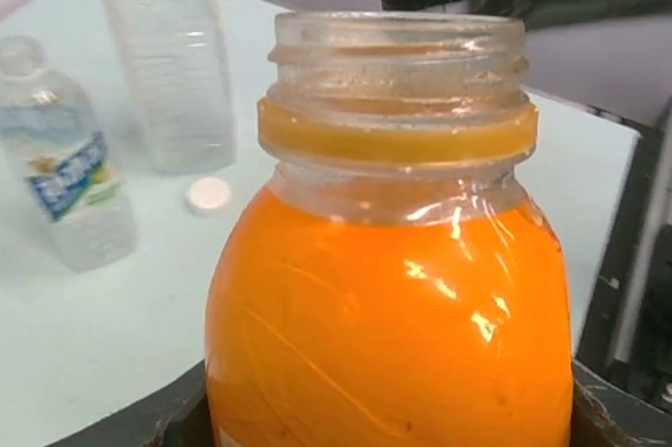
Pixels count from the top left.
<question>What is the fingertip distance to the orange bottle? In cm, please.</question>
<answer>6.7 cm.</answer>
